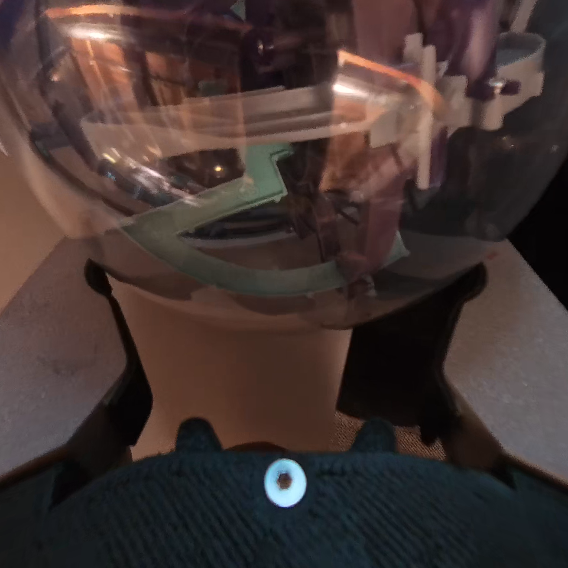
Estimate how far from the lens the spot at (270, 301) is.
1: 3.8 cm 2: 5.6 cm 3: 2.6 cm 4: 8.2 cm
4
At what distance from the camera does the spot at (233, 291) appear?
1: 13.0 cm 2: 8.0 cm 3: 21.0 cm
2
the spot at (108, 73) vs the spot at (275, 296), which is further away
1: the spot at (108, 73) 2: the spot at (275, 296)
2
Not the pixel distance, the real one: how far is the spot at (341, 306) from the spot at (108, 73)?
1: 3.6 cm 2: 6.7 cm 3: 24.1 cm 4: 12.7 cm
2
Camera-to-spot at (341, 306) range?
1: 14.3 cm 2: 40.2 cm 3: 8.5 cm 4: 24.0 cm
3
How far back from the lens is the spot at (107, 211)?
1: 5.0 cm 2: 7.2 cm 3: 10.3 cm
2
